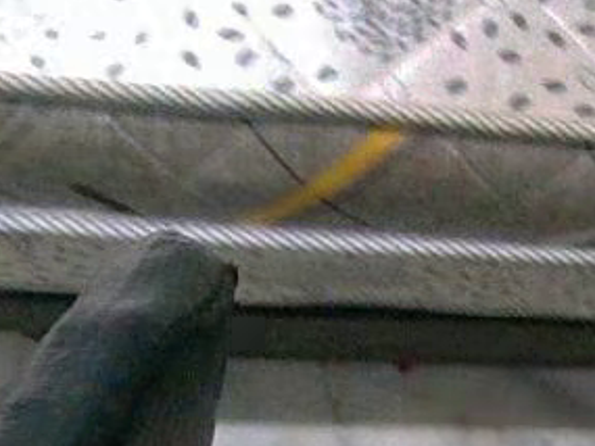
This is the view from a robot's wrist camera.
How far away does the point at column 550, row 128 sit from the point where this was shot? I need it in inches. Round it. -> About 14in.
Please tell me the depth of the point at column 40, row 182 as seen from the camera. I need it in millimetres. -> About 397mm.
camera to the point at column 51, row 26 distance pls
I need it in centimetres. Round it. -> About 36cm.
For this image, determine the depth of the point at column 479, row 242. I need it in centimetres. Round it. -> About 42cm.
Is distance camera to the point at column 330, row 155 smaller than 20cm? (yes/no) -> No.
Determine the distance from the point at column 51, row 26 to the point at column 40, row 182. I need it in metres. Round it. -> About 0.08m.
